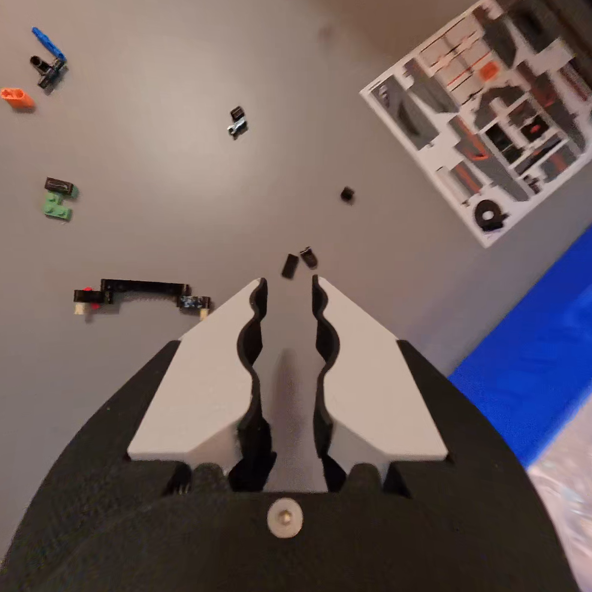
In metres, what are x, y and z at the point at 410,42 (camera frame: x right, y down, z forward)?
(0.086, -0.190, 0.240)

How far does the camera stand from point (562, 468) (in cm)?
15.5

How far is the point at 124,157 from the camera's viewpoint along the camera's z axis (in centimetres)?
21.4

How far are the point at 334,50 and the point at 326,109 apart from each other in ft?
0.149

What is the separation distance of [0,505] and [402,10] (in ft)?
1.475

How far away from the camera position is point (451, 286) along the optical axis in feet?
0.745

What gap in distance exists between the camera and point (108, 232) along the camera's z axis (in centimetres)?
20.8

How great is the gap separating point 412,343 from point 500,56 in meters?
0.231

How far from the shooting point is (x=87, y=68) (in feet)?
0.708

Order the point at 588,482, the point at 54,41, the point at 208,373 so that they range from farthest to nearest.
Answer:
the point at 54,41 → the point at 588,482 → the point at 208,373

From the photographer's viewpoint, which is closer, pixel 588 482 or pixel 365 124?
pixel 588 482

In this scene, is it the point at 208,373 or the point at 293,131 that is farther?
the point at 293,131

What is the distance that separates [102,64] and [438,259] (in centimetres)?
27.8

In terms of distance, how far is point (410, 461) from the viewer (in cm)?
6.1

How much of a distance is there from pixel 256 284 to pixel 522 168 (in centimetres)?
24.0

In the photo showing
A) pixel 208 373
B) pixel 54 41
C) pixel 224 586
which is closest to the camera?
pixel 224 586

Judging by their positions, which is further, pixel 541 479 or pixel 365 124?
pixel 365 124

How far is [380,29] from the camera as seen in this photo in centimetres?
23.9

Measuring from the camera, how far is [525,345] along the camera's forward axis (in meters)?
0.178

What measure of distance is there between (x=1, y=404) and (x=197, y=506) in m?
0.232

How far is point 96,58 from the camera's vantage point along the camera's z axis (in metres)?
0.217

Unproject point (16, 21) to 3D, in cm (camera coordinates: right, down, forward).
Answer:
(-19.3, -18.9, 21.4)

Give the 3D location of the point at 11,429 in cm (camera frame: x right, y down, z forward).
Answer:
(-18.9, 8.9, 19.1)
